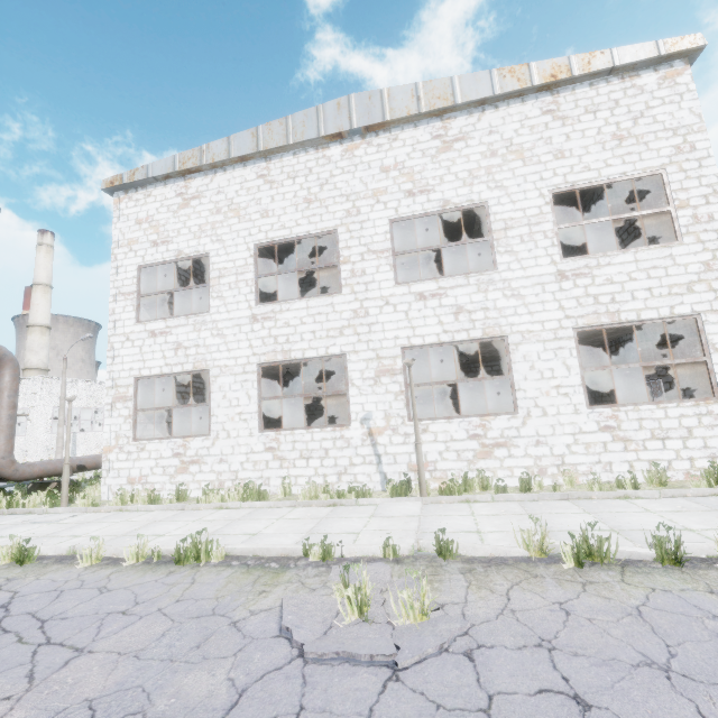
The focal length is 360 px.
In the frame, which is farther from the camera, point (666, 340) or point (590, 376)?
point (590, 376)

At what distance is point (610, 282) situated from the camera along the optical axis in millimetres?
9367

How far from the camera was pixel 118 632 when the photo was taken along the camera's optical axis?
12.1 ft

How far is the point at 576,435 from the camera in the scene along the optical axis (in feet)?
29.6

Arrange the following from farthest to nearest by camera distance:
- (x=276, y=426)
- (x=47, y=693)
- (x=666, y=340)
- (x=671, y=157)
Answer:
1. (x=276, y=426)
2. (x=666, y=340)
3. (x=671, y=157)
4. (x=47, y=693)

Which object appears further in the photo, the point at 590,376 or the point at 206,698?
the point at 590,376

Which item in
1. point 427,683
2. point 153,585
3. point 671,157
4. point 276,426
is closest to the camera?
point 427,683

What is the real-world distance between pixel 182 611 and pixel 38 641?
1.32 metres

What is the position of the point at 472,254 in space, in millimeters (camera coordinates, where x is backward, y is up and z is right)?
(-19625, 5734, 6225)

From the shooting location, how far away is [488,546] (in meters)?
4.92

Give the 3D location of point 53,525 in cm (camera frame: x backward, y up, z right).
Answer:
(-862, -400, -734)

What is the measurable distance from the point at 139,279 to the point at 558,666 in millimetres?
14530

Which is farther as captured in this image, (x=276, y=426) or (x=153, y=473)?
(x=276, y=426)

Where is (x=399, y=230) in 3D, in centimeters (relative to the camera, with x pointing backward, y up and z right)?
(-1900, 680, 217)

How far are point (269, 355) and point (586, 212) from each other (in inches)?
596

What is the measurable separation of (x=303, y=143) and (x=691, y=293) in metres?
11.8

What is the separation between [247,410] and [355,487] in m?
4.04

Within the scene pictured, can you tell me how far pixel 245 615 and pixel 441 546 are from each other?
8.57 ft

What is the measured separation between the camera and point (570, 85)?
10359 mm

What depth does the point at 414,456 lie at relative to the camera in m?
9.77

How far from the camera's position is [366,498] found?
8328 millimetres

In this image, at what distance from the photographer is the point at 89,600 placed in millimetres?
4449

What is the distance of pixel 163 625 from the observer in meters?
3.75
